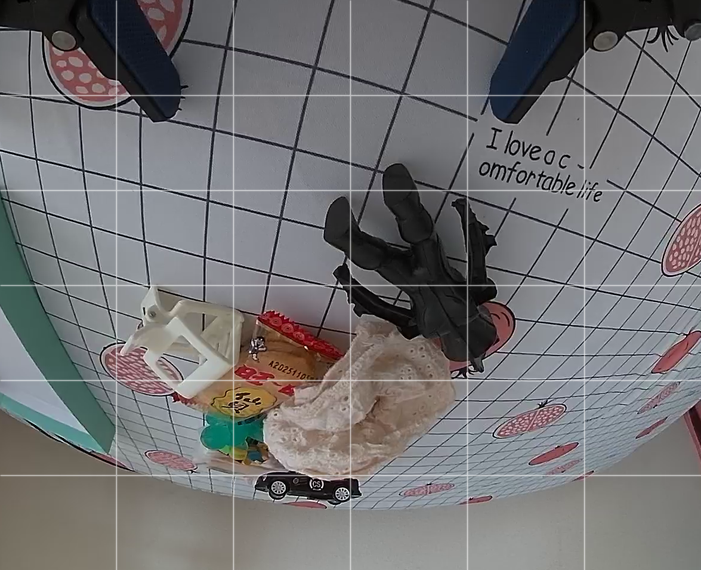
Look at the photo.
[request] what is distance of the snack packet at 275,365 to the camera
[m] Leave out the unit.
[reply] 0.171
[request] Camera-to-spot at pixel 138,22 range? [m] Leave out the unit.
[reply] 0.065
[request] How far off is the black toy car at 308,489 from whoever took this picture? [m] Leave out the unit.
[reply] 0.238
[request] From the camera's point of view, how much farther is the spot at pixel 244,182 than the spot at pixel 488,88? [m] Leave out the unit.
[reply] 0.024
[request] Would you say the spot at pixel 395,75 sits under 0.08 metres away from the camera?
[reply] no
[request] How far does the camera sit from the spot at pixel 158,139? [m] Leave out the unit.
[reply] 0.118
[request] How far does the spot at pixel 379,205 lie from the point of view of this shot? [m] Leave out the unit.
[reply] 0.142
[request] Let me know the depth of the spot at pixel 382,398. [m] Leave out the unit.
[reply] 0.185
